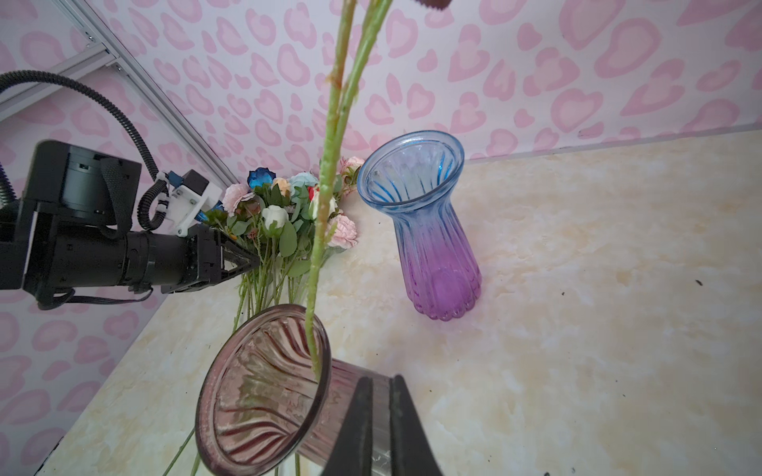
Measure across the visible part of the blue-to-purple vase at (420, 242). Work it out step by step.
Real size ≈ 22.0 cm
Endpoints: (405, 134), (431, 318)
Apparent size = √((431 − 405)² + (318 − 134)²) = 186 px
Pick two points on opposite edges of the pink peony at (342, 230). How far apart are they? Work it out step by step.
Real size ≈ 6.2 cm
Endpoints: (342, 214), (342, 247)
Apparent size = 247 − 214 = 33 px
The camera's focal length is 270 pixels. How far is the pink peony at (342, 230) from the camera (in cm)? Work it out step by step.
Distance = focal length × real size / apparent size = 270 × 6.2 / 33 = 50.7 cm
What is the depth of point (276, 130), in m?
0.67
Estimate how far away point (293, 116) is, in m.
0.62
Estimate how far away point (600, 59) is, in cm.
40.0
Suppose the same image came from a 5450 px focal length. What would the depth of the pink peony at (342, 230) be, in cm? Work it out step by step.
Distance = focal length × real size / apparent size = 5450 × 6.2 / 33 = 1023.9 cm
